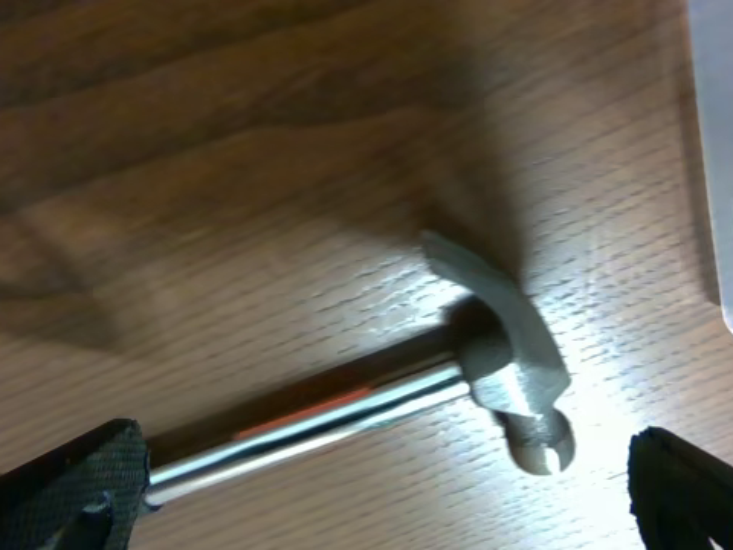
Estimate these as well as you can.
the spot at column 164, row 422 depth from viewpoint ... 12.2 centimeters
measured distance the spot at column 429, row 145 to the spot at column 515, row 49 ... 2.4 centimeters
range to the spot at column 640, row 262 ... 11.2 centimeters
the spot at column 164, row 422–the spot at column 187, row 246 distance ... 4.7 centimeters
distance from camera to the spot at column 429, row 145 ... 9.9 centimeters
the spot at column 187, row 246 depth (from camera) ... 10.4 centimeters
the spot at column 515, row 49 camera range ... 9.2 centimeters
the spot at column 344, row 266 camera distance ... 10.8 centimeters
